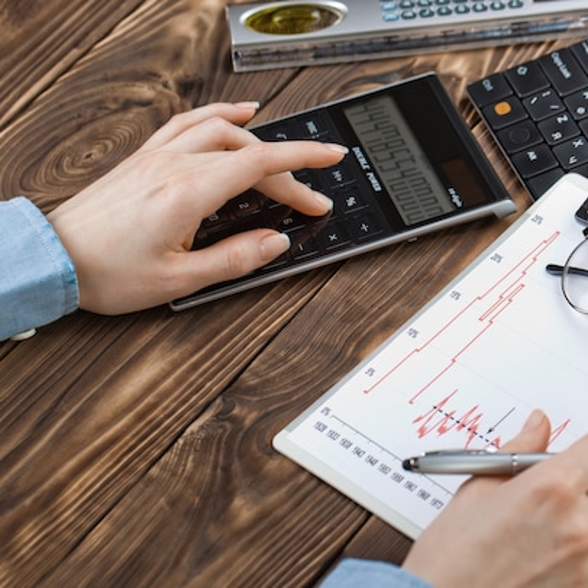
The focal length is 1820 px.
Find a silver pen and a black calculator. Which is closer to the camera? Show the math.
Silver pen: at (516, 461), depth ~ 79.8 cm
Black calculator: at (368, 181), depth ~ 93.7 cm
Comparison: 79.8 < 93.7
Closer to the camera: silver pen
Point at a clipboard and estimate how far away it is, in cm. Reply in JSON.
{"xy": [530, 352], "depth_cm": 86.6}
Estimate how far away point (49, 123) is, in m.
0.986
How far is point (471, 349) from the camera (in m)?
0.871
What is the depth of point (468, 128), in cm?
96.2
